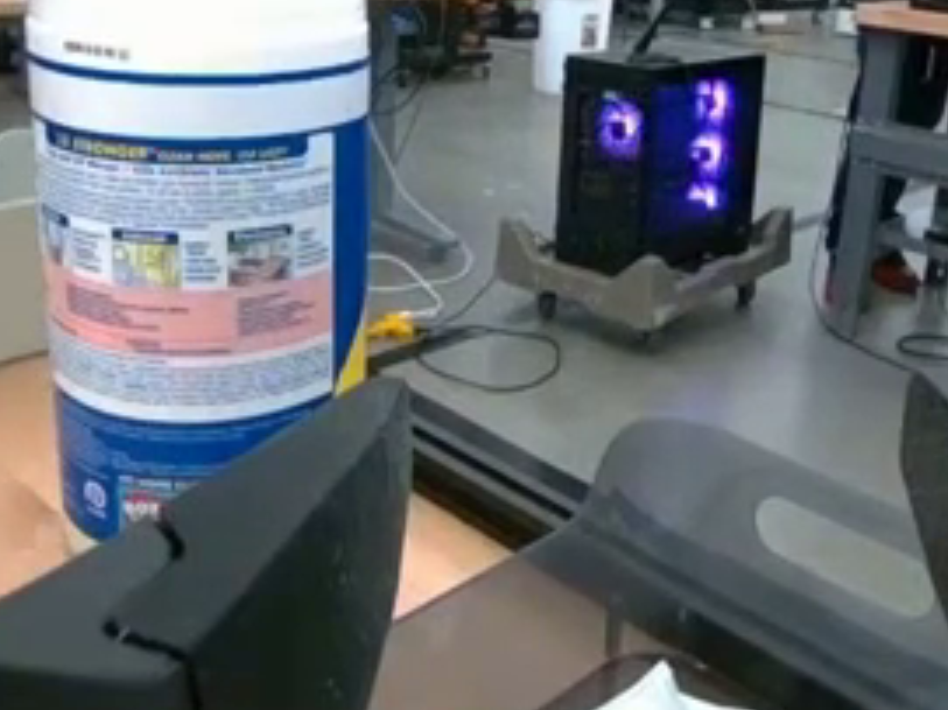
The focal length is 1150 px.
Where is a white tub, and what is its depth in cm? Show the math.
Position in the image: (197, 218)
Opposite edges: (40, 240), (369, 227)
Span in the image = √((369 − 40)² + (240 − 227)²) = 329 px
True span ≈ 10.4 cm
Depth = focal length × true span / span in the image = 1150 × 10.4 / 329 = 36.4 cm
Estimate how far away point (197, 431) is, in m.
0.37
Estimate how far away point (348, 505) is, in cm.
8.4
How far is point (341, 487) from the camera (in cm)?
8.3
